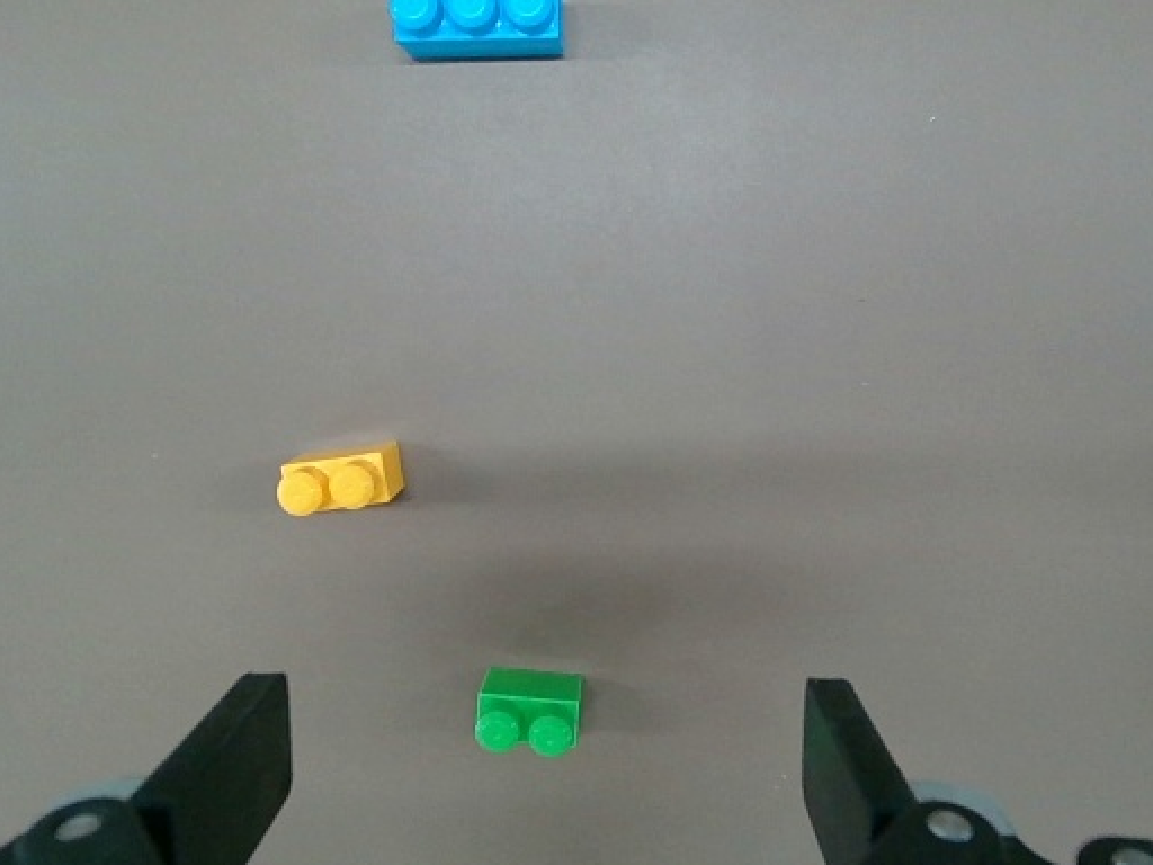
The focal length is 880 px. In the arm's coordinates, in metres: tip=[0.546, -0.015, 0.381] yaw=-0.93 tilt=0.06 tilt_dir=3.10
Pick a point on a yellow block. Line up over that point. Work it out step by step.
Yellow block: pixel (356, 476)
Going straight down, the gripper lands at: (612, 385)
Error right in the picture: about -0.149 m
Error up in the picture: about -0.045 m
Picture right, in the arm's axes = (cos(yaw), sin(yaw)) = (cos(-0.93), sin(-0.93)) = (0.598, -0.802)
Picture up, in the arm's axes = (-sin(yaw), cos(yaw)) = (0.802, 0.598)
Move = error right * picture right + error up * picture up = -0.149 * (0.598, -0.802) + (-0.045) * (0.802, 0.598) = (-0.125, 0.093) m
Goal = tip + move = (0.546, -0.015) + (-0.125, 0.093) = (0.421, 0.078) m
Distance to move = sqrt((-0.125)^2 + 0.093^2) = 0.156 m
Lined up before moving (within 0.02 m)? 0.156 >= 0.02, so no
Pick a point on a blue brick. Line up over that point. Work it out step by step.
Blue brick: pixel (471, 19)
Going straight down, the gripper lands at: (612, 385)
Error right in the picture: about -0.073 m
Error up in the picture: about 0.214 m
Picture right, in the arm's axes = (cos(yaw), sin(yaw)) = (cos(-0.93), sin(-0.93)) = (0.598, -0.802)
Picture up, in the arm's axes = (-sin(yaw), cos(yaw)) = (0.802, 0.598)
Move = error right * picture right + error up * picture up = -0.073 * (0.598, -0.802) + 0.214 * (0.802, 0.598) = (0.128, 0.187) m
Goal = tip + move = (0.546, -0.015) + (0.128, 0.187) = (0.674, 0.172) m
Distance to move = sqrt(0.128^2 + 0.187^2) = 0.227 m
Lined up before moving (within 0.02 m)? 0.227 >= 0.02, so no
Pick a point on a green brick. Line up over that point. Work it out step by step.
Green brick: pixel (525, 706)
Going straight down, the gripper lands at: (612, 385)
Error right in the picture: about -0.055 m
Error up in the picture: about -0.191 m
Picture right, in the arm's axes = (cos(yaw), sin(yaw)) = (cos(-0.93), sin(-0.93)) = (0.598, -0.802)
Picture up, in the arm's axes = (-sin(yaw), cos(yaw)) = (0.802, 0.598)
Move = error right * picture right + error up * picture up = -0.055 * (0.598, -0.802) + (-0.191) * (0.802, 0.598) = (-0.186, -0.070) m
Goal = tip + move = (0.546, -0.015) + (-0.186, -0.070) = (0.360, -0.085) m
Distance to move = sqrt((-0.186)^2 + (-0.070)^2) = 0.199 m
Lined up before moving (within 0.02 m)? 0.199 >= 0.02, so no
